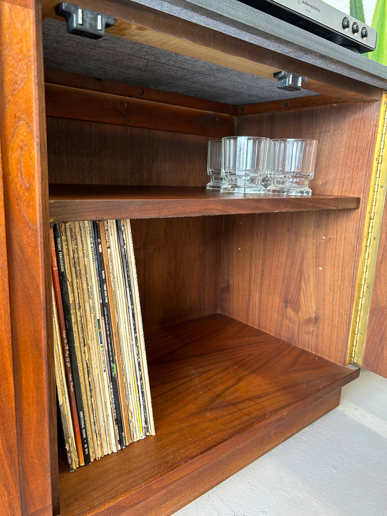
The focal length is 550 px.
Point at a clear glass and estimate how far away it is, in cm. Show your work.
Pixel: (292, 166)
Endpoints: (286, 194), (298, 139)
Apparent size = √((298 − 286)² + (194 − 139)²) = 56 px
Actual size ≈ 9.0 cm
Depth = focal length × actual size / apparent size = 550 × 9.0 / 56 = 88.4 cm
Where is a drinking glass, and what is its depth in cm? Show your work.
Pixel: (245, 163)
Endpoints: (241, 193), (247, 136)
Apparent size = √((247 − 241)² + (193 − 136)²) = 57 px
Actual size ≈ 8.6 cm
Depth = focal length × actual size / apparent size = 550 × 8.6 / 57 = 83.0 cm
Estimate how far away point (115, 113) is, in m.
0.89
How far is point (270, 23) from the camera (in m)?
0.62
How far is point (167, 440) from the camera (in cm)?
72.4
